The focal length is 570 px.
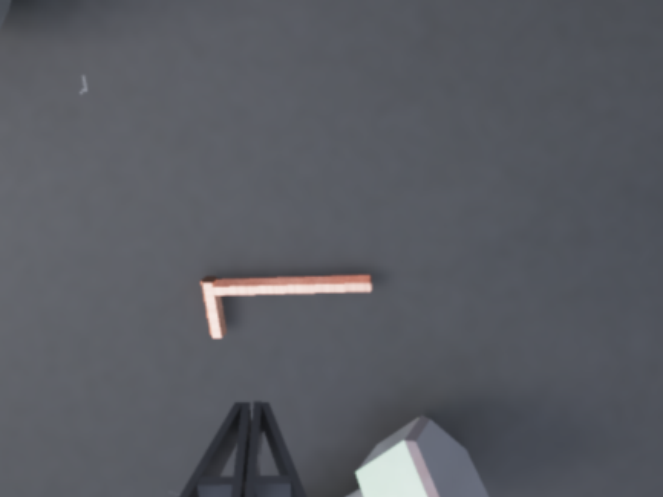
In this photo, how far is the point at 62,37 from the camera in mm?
122

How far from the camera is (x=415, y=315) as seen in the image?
153 mm

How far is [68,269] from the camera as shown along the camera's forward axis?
0.498 ft

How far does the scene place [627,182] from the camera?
0.132 meters

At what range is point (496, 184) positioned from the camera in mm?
134

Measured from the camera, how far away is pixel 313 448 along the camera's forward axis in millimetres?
178

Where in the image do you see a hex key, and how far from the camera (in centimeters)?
(271, 286), 14.6 centimeters

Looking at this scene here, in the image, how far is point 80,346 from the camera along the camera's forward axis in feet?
0.539
